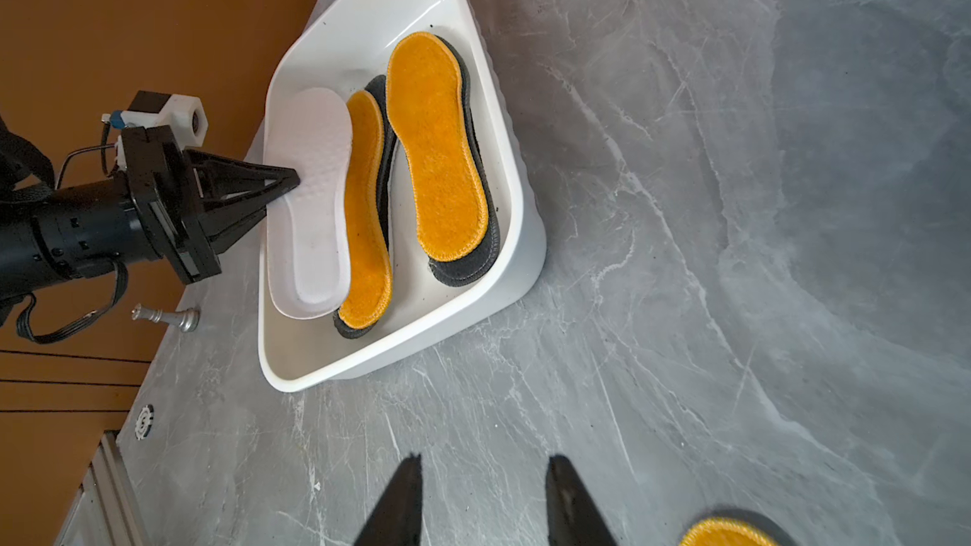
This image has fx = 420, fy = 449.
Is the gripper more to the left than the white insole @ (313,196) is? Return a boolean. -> false
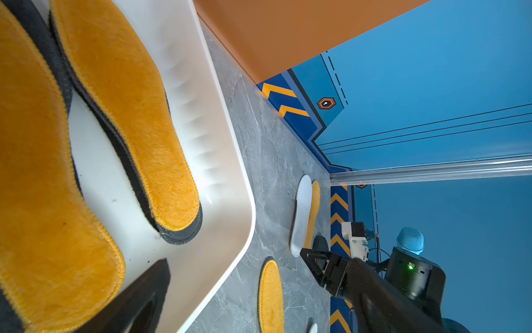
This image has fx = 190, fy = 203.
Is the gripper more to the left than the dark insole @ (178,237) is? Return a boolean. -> false
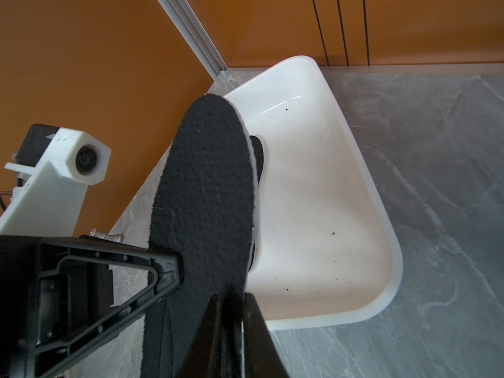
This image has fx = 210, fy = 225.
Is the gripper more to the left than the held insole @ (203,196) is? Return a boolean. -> false
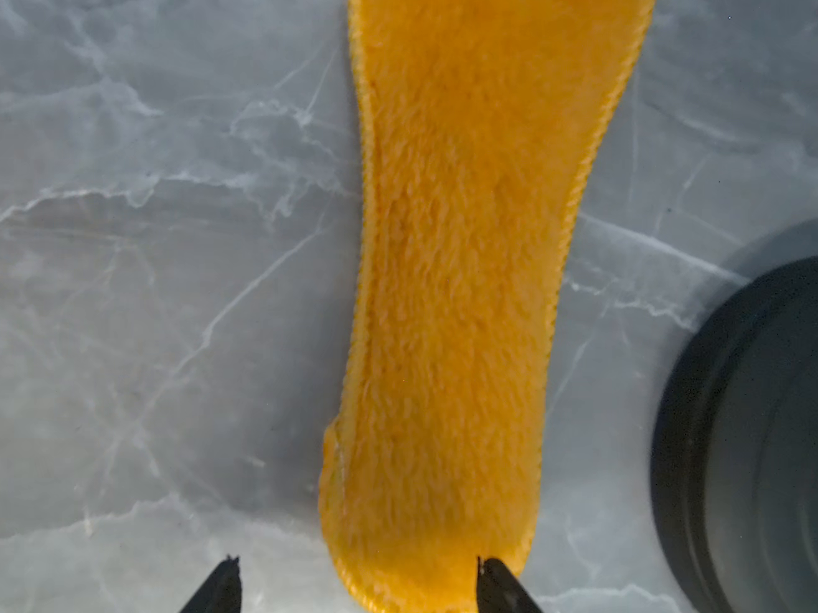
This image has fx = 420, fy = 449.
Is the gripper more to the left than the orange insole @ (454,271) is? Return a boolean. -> true
